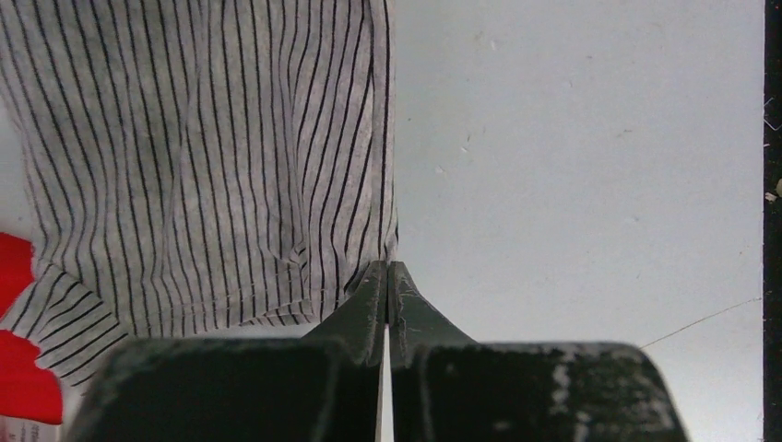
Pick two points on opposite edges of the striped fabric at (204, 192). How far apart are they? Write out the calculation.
Physical size ≈ 16.6 cm
Edge pixels: (29, 192), (393, 192)
Apparent size = 393 - 29 = 364 px
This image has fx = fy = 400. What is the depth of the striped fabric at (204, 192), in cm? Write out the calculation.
Distance from the camera = focal length × physical size / apparent size = 400 × 16.6 / 364 = 18.2 cm
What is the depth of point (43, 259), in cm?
18.7
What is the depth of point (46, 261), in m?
0.187
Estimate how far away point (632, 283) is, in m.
0.180
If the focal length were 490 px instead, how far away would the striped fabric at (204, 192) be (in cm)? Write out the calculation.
Distance from the camera = focal length × physical size / apparent size = 490 × 16.6 / 364 = 22.3 cm
